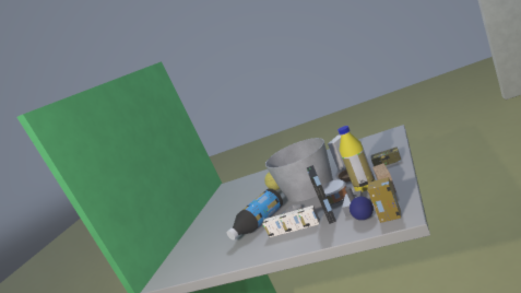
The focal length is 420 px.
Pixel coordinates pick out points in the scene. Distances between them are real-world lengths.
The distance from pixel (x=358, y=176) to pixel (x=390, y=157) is 15.6 cm.
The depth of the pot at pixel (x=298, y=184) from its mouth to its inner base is 12.0 cm.
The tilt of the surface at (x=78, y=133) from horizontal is 90°.
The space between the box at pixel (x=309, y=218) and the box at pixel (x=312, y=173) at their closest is 1.9 cm.
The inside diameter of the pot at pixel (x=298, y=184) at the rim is 18.7 cm.
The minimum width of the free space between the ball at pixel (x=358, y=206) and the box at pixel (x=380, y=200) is 0.9 cm.
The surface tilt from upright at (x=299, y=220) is 1°.
